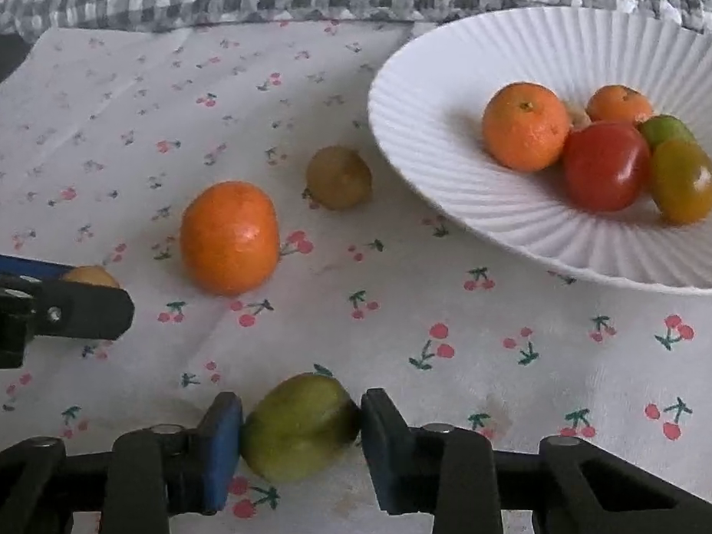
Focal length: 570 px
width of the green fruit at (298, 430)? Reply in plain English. Something like 3.0 cm.
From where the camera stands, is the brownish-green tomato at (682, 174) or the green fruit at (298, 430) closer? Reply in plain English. The green fruit sits closer.
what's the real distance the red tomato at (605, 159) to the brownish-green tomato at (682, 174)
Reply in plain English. Just about 3.2 cm.
